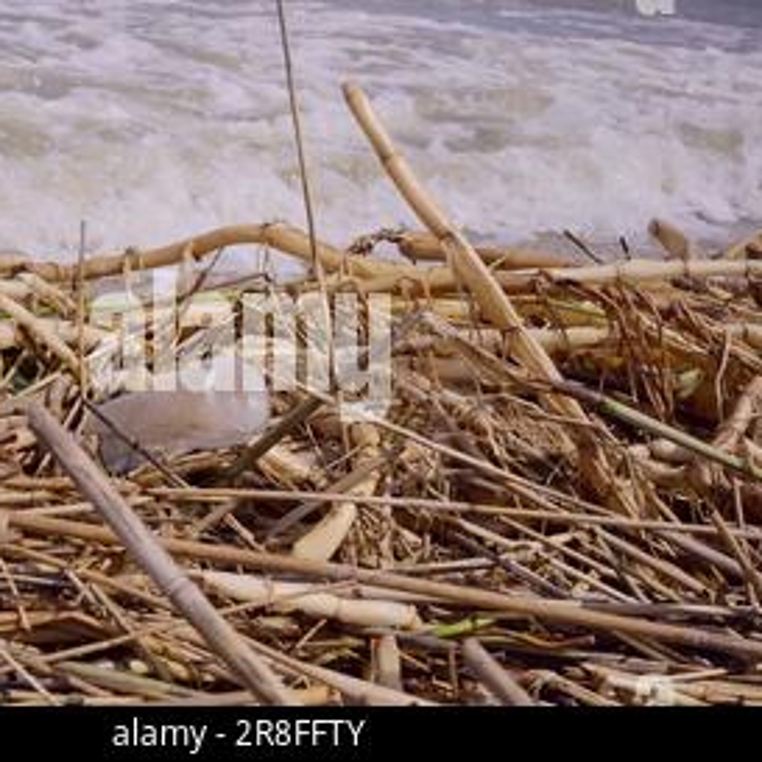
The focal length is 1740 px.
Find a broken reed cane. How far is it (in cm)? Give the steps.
Pixel: (484, 286)
Opposite edges: (344, 85), (635, 514)
Apparent size = √((635 − 344)² + (514 − 85)²) = 518 px
True size ≈ 60.0 cm
Distance = focal length × true size ÷ apparent size = 1740 × 60.0 ÷ 518 = 201.5 cm
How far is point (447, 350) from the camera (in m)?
2.047
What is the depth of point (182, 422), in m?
1.928
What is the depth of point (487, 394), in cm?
201.3
